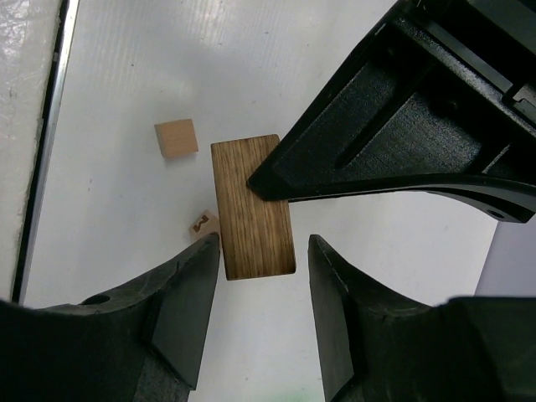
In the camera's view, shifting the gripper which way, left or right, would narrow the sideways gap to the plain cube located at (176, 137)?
left
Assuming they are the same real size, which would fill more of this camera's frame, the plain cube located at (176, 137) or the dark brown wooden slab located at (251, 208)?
the dark brown wooden slab
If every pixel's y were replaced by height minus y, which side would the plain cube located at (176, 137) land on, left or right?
left
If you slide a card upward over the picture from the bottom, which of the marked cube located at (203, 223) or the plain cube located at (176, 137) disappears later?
the plain cube
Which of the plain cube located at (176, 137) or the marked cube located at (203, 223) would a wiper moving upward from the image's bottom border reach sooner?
the marked cube
